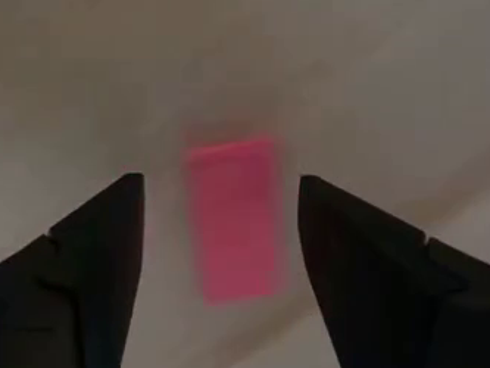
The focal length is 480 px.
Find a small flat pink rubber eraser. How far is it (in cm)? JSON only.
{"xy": [234, 220], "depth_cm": 12.8}
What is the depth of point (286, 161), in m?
0.124
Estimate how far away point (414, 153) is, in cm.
12.8
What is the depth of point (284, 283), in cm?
13.9
